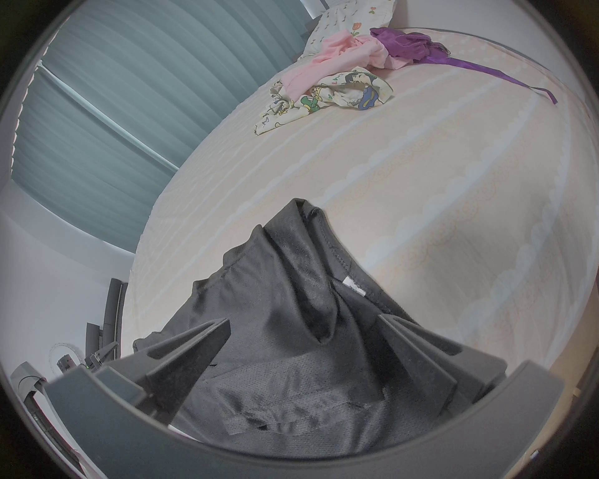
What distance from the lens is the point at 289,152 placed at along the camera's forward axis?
23.0 centimetres

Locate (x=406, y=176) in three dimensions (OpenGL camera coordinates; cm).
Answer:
(9.5, 5.6, -12.2)

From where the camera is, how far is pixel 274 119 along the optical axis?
28.6 centimetres

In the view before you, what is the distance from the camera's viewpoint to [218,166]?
0.393 metres

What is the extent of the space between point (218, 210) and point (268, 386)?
271mm

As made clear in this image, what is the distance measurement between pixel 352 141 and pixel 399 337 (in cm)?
20.0

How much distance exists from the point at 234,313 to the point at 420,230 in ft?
0.585

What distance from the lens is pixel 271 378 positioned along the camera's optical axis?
0.319 ft

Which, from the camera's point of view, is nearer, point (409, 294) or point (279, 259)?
point (409, 294)

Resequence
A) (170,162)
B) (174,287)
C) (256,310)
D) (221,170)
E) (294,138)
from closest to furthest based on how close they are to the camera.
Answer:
(256,310)
(294,138)
(174,287)
(221,170)
(170,162)

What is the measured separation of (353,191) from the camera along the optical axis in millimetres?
145

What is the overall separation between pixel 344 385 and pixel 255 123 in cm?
55.8

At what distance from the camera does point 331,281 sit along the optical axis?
11.8 cm

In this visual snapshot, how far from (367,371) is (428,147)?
0.194 metres

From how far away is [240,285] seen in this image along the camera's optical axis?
0.512 feet

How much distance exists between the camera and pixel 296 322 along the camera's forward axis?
108mm

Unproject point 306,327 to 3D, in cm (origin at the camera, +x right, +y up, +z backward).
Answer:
(0.5, -6.0, -10.3)

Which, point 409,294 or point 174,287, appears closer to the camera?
point 409,294

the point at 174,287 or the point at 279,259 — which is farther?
the point at 174,287

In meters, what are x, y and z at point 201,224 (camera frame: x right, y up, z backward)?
(-0.198, 0.029, -0.296)

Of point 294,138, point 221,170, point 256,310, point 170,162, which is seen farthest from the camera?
point 170,162

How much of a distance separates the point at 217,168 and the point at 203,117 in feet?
3.979

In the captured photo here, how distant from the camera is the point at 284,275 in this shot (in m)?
0.130
